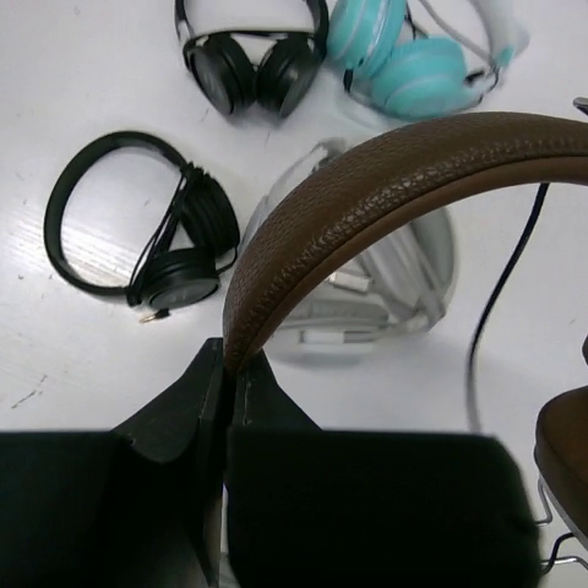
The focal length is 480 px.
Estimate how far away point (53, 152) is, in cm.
44.0
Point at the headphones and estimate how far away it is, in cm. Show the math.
Pixel: (228, 79)
Opposite edges: (184, 58), (322, 58)
Size in the image = 322 - 184 = 138 px
True size ~ 12.6 cm
Distance = focal length * true size / size in the image = 480 * 12.6 / 138 = 43.8 cm
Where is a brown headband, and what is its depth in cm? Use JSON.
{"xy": [419, 168], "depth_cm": 9.7}
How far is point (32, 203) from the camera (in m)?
0.434
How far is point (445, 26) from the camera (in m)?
0.506
